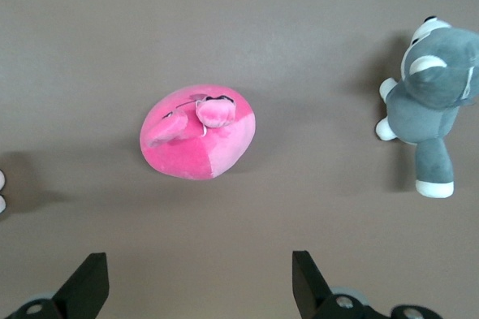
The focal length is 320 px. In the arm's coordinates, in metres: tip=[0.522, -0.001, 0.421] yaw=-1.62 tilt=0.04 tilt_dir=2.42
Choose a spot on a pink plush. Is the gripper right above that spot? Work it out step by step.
Pink plush: at (196, 133)
Going straight down, the gripper lands at: (216, 156)
Offset right in the picture ≈ -0.026 m
Offset up in the picture ≈ 0.034 m
Picture right, in the arm's axes = (cos(yaw), sin(yaw)) = (cos(-1.62), sin(-1.62)) = (-0.049, -0.999)
Picture up, in the arm's axes = (-sin(yaw), cos(yaw)) = (0.999, -0.049)
Move = offset right × picture right + offset up × picture up = -0.026 × (-0.049, -0.999) + 0.034 × (0.999, -0.049) = (0.035, 0.024) m
New position = tip + move = (0.522, -0.001) + (0.035, 0.024) = (0.557, 0.023) m
Length of the move = √(0.035² + 0.024²) = 0.042 m
Lined up (within 0.02 m)? 0.042 ≥ 0.02, so no
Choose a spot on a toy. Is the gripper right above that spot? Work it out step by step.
Toy: at (440, 71)
Going straight down, the gripper lands at: (216, 156)
Offset right in the picture ≈ 0.298 m
Offset up in the picture ≈ 0.115 m
Picture right, in the arm's axes = (cos(yaw), sin(yaw)) = (cos(-1.62), sin(-1.62)) = (-0.049, -0.999)
Picture up, in the arm's axes = (-sin(yaw), cos(yaw)) = (0.999, -0.049)
Move = offset right × picture right + offset up × picture up = 0.298 × (-0.049, -0.999) + 0.115 × (0.999, -0.049) = (0.100, -0.303) m
New position = tip + move = (0.522, -0.001) + (0.100, -0.303) = (0.622, -0.304) m
Length of the move = √(0.100² + (-0.303)²) = 0.319 m
Lined up (within 0.02 m)? 0.319 ≥ 0.02, so no
